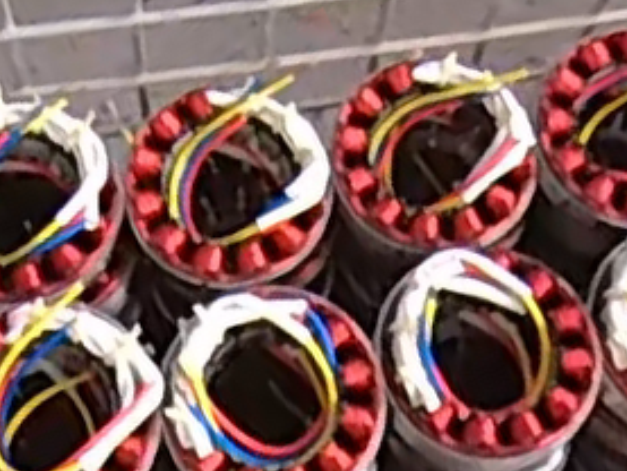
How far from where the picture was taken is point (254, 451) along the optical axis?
0.533 metres

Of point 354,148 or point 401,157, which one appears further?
point 401,157

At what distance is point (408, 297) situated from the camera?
54.0 cm

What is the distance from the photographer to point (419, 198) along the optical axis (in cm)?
66.9

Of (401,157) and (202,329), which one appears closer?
(202,329)

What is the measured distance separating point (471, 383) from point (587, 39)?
0.529ft

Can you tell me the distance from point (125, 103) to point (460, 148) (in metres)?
0.161

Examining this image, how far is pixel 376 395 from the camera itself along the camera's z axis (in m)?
0.541

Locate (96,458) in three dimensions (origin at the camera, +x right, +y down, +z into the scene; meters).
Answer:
(-0.082, 0.083, 0.512)

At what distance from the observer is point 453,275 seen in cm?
54.8

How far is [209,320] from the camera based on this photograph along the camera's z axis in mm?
527

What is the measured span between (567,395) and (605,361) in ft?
0.090

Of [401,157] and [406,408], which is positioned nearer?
[406,408]

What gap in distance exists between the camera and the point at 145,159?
0.568 meters

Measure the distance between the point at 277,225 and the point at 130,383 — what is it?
9.2 centimetres

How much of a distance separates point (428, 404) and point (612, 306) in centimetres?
8.9

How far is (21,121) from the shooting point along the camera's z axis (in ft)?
1.804

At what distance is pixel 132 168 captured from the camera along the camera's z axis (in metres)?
0.565

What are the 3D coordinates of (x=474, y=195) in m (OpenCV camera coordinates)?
(0.067, -0.017, 0.571)

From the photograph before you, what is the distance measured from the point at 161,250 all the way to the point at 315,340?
0.253 feet

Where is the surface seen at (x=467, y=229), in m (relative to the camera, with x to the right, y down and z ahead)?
(0.064, -0.003, 0.571)
